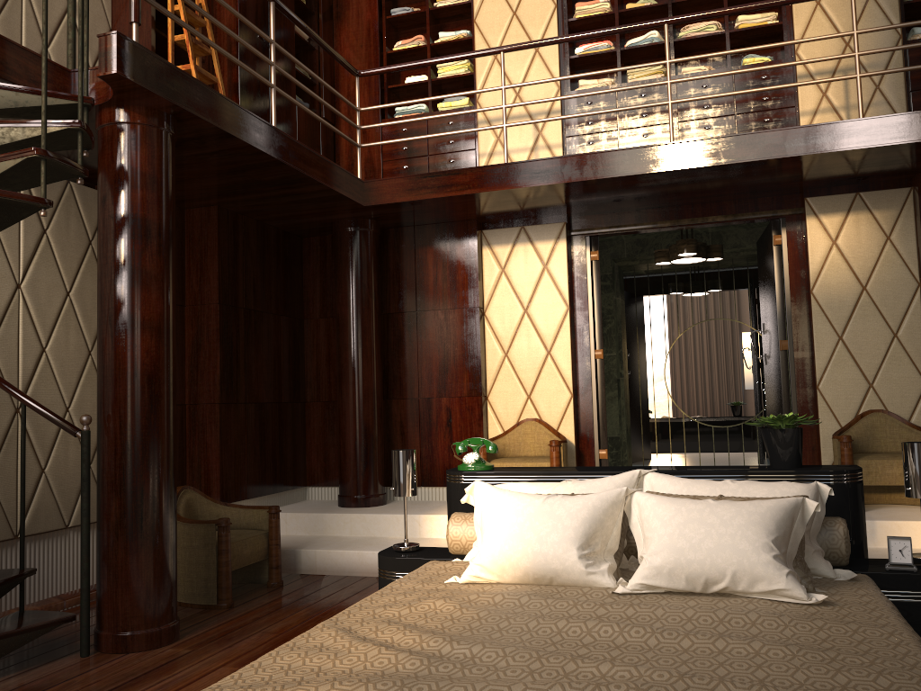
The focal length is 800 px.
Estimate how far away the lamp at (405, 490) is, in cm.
314.5
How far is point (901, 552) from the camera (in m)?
2.51
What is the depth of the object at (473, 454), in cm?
332.6
